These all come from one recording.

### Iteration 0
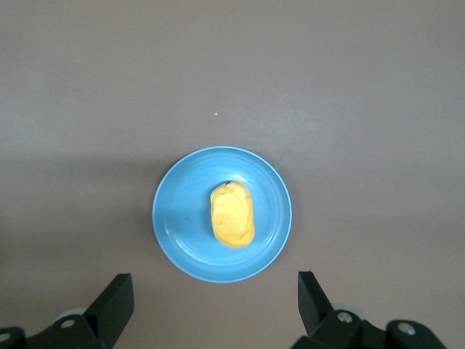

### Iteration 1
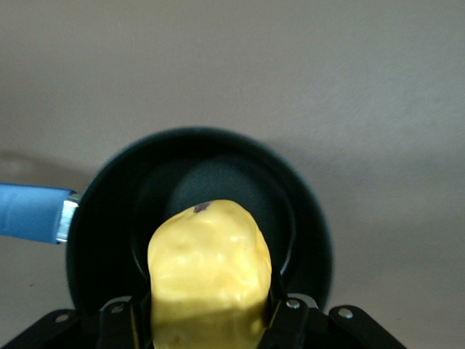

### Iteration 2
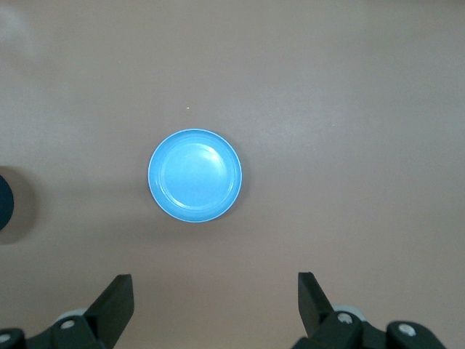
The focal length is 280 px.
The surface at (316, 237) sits 62.2 cm from the camera.
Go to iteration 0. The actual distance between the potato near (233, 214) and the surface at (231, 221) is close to 1.0 cm.
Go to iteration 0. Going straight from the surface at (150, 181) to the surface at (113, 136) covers 8.4 cm.
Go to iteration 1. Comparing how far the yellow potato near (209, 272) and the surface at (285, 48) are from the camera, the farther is the surface at (285, 48).
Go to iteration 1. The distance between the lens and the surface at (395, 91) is 24.8 cm.
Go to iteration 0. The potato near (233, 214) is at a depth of 36.8 cm.
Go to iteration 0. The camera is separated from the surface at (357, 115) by 40.7 cm.
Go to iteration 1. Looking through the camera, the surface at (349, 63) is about 24.8 cm away.
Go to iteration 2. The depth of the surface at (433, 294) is 63.3 cm.
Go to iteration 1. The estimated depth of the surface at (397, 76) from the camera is 24.7 cm.
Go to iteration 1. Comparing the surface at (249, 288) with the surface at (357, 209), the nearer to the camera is the surface at (249, 288).
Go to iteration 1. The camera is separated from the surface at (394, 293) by 25.5 cm.
